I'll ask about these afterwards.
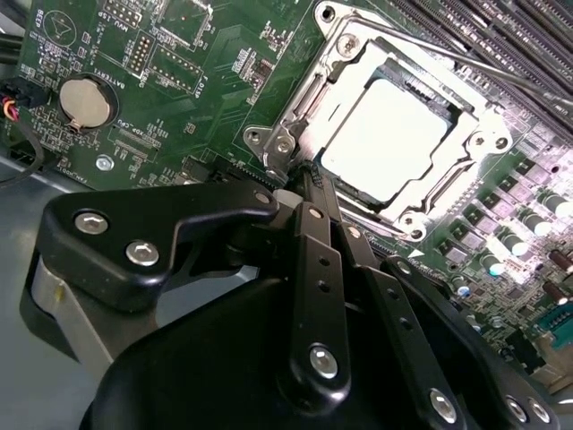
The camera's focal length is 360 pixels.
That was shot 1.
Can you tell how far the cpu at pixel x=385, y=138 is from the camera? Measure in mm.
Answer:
Around 149 mm.
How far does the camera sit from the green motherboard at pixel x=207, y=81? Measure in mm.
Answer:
Looks like 147 mm.
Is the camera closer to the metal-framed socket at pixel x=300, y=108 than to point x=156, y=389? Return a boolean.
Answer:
false
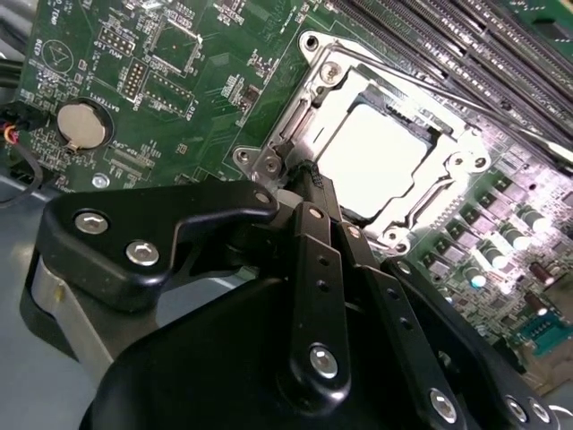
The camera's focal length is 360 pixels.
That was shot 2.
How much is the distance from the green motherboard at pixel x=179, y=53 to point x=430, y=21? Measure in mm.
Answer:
Somewhere around 100 mm.
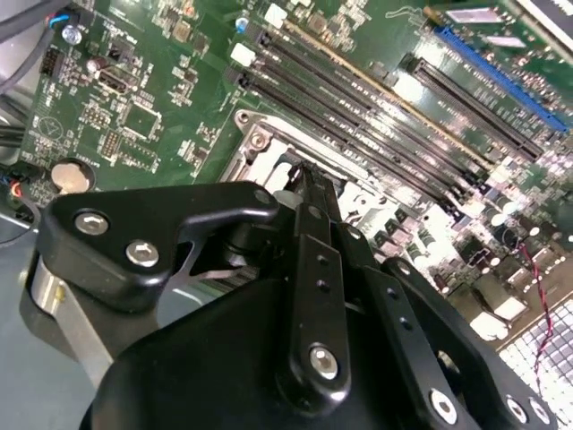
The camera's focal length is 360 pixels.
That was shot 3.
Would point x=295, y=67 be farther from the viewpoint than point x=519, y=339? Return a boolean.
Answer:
false
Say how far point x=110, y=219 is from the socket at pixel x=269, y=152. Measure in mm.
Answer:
The distance is about 122 mm.
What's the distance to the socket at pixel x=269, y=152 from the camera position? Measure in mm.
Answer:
The socket at pixel x=269, y=152 sits about 191 mm away.
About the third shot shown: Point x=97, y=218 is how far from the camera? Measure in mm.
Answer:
76 mm, roughly.
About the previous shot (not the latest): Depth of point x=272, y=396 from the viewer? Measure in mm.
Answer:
63 mm.
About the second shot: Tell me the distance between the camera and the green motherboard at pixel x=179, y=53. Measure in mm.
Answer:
Looks like 144 mm.
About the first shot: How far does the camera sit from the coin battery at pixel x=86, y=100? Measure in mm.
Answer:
That's 144 mm.
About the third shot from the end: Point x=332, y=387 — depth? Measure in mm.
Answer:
62 mm from the camera.
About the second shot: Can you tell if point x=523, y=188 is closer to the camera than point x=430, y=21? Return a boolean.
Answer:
false
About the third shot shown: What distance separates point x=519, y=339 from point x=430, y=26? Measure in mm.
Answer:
195 mm or so.
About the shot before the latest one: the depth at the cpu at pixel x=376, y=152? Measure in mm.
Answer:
It's 155 mm away.
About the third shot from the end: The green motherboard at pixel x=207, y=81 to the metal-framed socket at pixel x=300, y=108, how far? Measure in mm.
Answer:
Somewhere around 40 mm.
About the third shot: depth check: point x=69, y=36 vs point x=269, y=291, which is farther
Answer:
Point x=69, y=36 is the more distant one.
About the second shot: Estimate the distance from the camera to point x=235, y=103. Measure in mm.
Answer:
Its depth is about 154 mm.
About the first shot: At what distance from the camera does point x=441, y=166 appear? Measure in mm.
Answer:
Roughly 158 mm.
